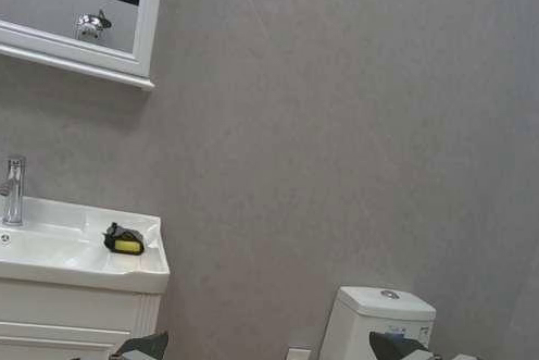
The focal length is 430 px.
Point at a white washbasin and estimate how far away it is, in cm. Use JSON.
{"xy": [71, 274], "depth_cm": 83.7}
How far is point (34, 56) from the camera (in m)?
1.033
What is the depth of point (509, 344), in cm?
183.4
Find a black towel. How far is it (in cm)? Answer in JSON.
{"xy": [125, 240], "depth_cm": 111.2}
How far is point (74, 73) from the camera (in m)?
1.168
